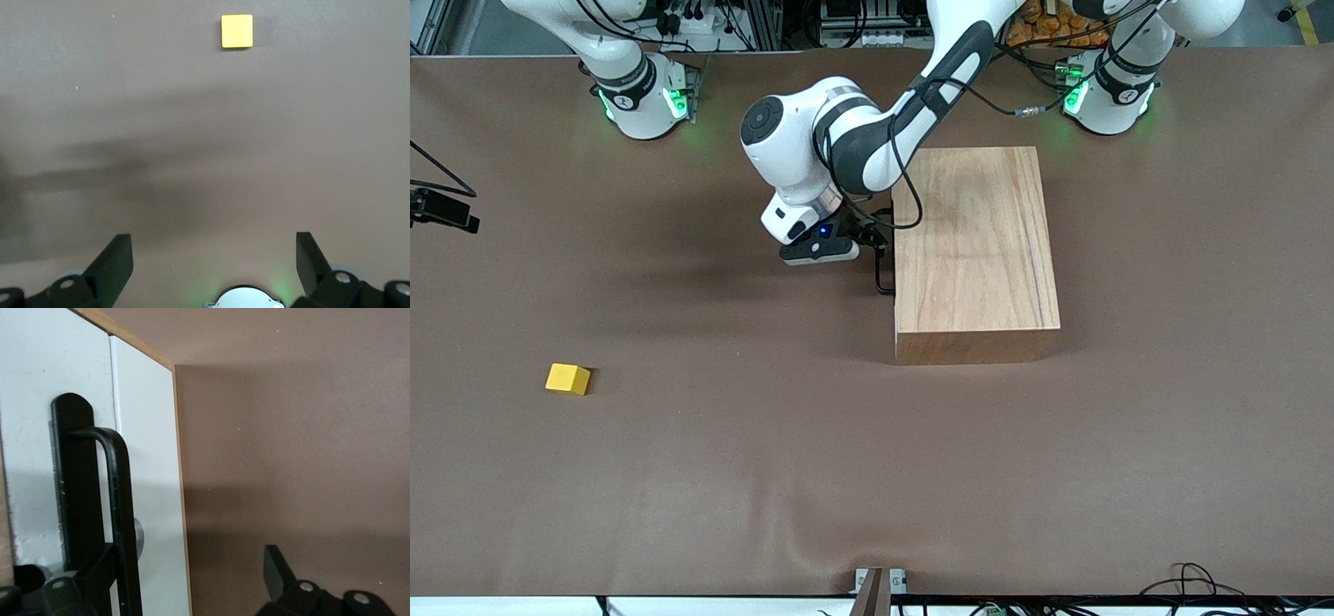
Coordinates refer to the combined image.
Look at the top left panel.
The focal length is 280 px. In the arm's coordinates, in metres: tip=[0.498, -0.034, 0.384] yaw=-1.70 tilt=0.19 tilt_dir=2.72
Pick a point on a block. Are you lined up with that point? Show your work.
Block: pixel (238, 31)
Going straight down, the gripper lands at: (236, 107)
Error right in the image ≈ 0.005 m
Error up in the image ≈ 0.135 m
Image right, in the arm's axes = (cos(yaw), sin(yaw)) = (cos(-1.70), sin(-1.70)) = (-0.129, -0.992)
Image up, in the arm's axes = (-sin(yaw), cos(yaw)) = (0.992, -0.129)
Move = error right × image right + error up × image up = 0.005 × (-0.129, -0.992) + 0.135 × (0.992, -0.129) = (0.133, -0.022) m
Goal = tip + move = (0.498, -0.034) + (0.133, -0.022) = (0.631, -0.056) m
Length of the move = √(0.133² + (-0.022)²) = 0.135 m
Lined up (within 0.02 m)? 0.135 ≥ 0.02, so no
